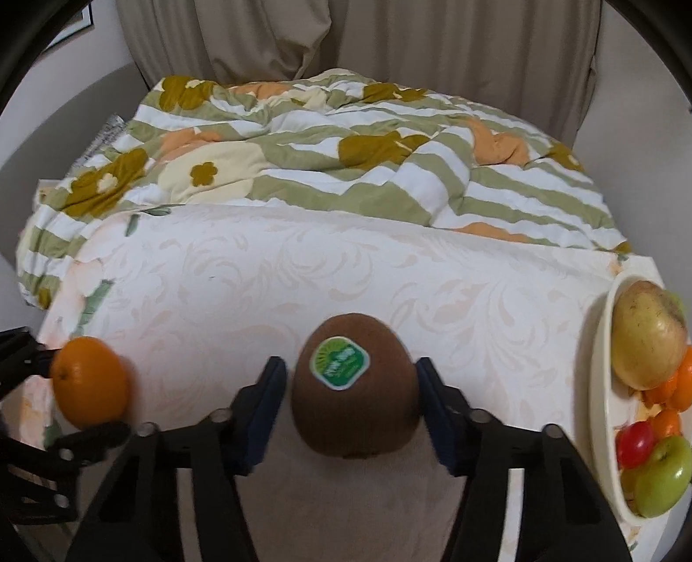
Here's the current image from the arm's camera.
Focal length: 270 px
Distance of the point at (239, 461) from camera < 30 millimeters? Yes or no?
no
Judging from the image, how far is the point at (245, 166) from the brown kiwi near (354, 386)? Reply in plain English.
Just about 565 millimeters.
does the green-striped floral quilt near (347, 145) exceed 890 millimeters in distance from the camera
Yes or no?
no
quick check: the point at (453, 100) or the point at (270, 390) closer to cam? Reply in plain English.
The closer one is the point at (270, 390).
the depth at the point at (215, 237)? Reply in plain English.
Around 180 millimeters.
